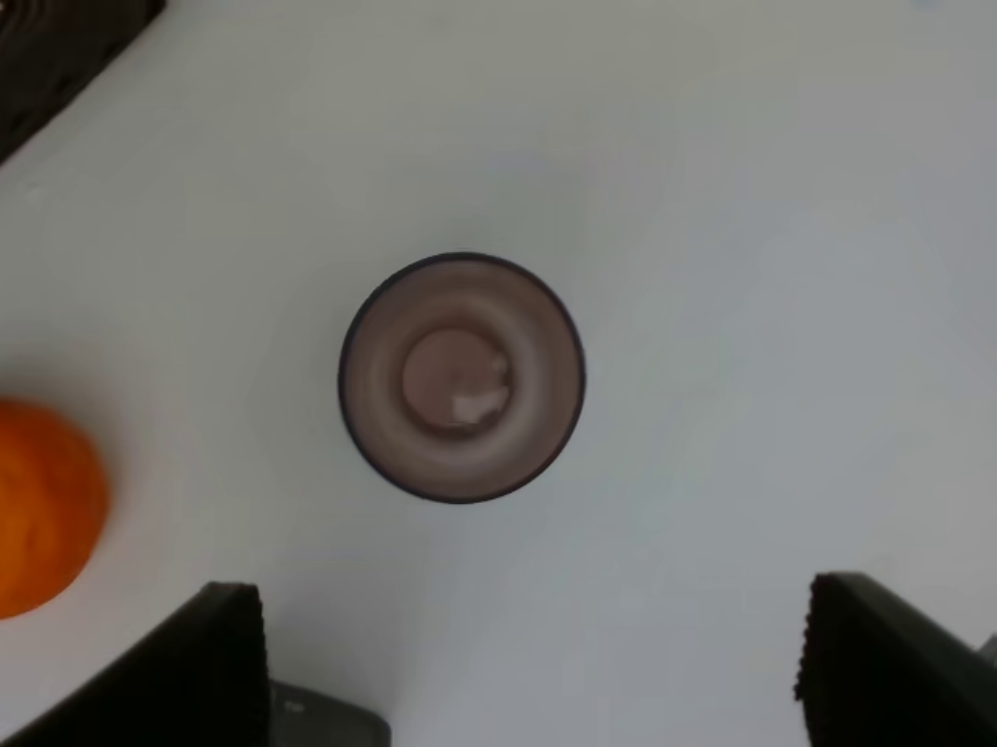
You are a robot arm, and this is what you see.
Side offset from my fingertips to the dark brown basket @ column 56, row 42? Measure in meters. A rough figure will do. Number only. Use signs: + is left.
+0.13
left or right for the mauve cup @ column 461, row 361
left
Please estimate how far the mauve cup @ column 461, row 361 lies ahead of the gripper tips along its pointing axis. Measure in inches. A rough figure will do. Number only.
9
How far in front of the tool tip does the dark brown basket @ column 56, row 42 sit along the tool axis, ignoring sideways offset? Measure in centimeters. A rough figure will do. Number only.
20
